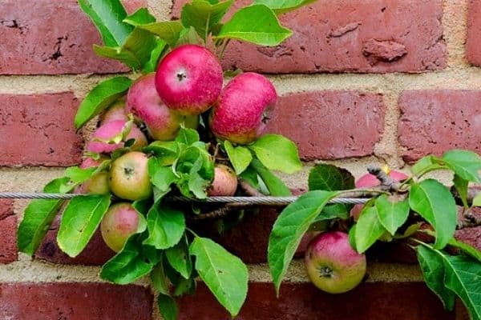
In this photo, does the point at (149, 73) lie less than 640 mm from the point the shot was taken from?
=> no
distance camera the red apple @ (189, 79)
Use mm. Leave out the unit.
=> 1128
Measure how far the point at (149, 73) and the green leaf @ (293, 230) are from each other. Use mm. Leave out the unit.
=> 213
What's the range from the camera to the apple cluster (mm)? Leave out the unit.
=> 1151
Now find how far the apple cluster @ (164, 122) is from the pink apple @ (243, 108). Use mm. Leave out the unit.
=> 74
